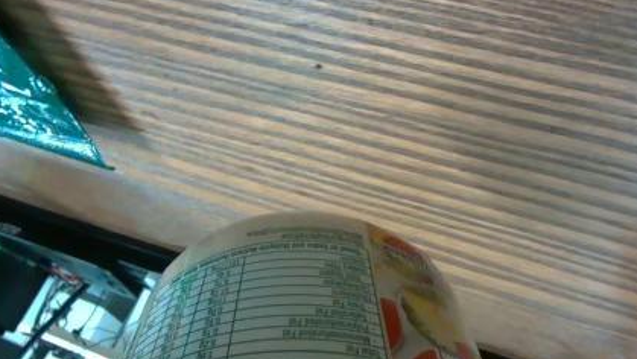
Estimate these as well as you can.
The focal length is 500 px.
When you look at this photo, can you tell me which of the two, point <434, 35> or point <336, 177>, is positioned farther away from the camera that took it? Point <336, 177>
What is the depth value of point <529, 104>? 126 mm
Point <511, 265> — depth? 197 mm
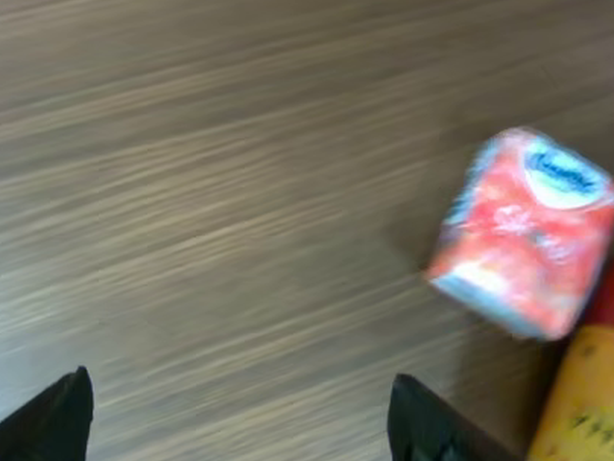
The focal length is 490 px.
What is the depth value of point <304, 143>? 223 mm
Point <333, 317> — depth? 213 mm
